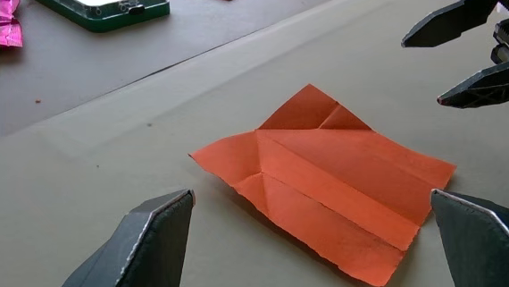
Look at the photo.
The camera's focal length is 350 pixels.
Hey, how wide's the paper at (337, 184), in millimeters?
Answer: 138 mm.
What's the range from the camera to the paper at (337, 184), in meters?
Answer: 0.25 m.
